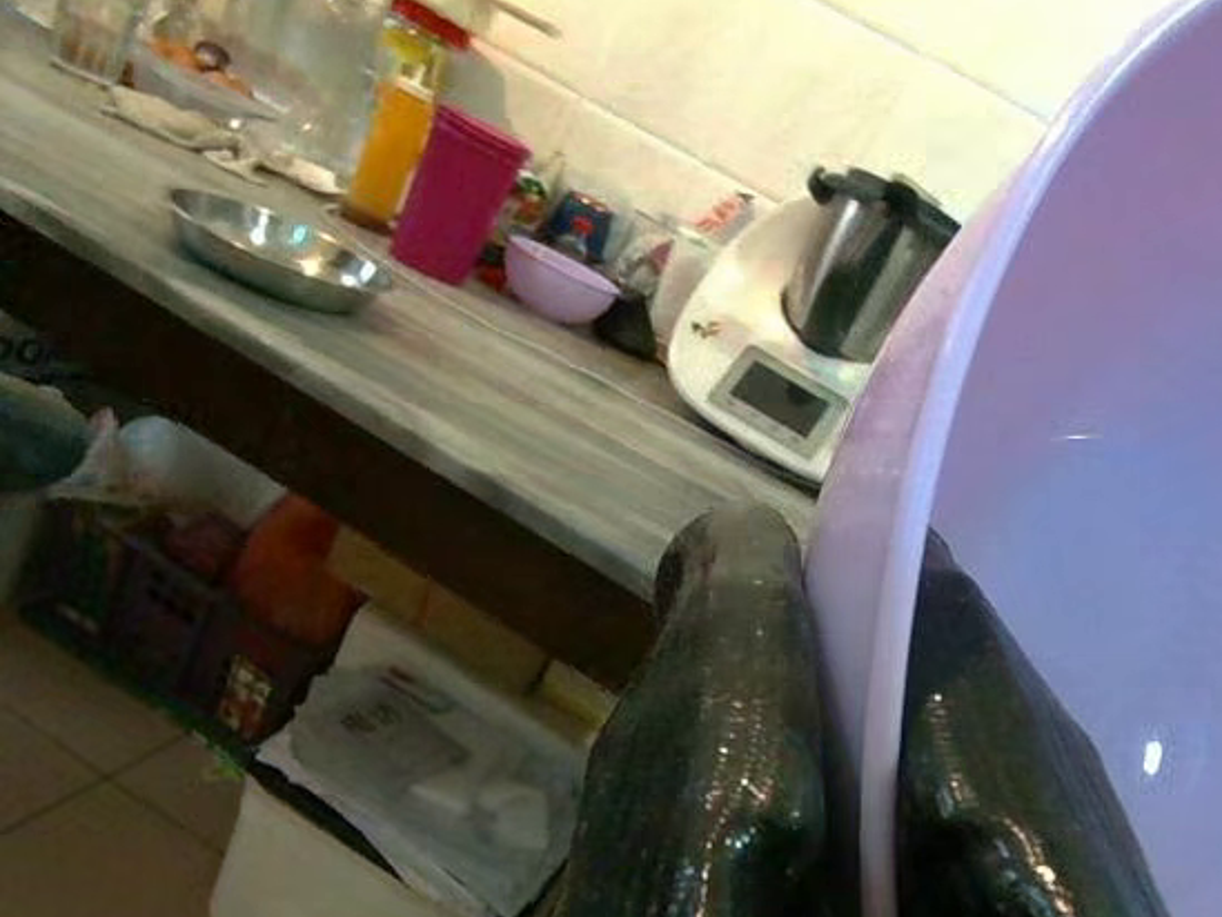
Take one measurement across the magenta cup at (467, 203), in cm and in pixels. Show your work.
Actual size ≈ 8.7 cm
Edge pixels: (414, 178), (496, 218)
Size in pixels = sqrt((496 - 414)^2 + (218 - 178)^2) = 91 px
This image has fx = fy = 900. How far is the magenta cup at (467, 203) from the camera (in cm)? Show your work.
Depth = focal length * actual size / size in pixels = 900 * 8.7 / 91 = 86.0 cm
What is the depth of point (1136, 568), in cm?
13.0
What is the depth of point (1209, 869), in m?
0.137
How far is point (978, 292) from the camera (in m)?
0.064
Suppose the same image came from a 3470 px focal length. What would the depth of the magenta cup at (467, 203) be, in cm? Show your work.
Depth = focal length * actual size / size in pixels = 3470 * 8.7 / 91 = 331.7 cm
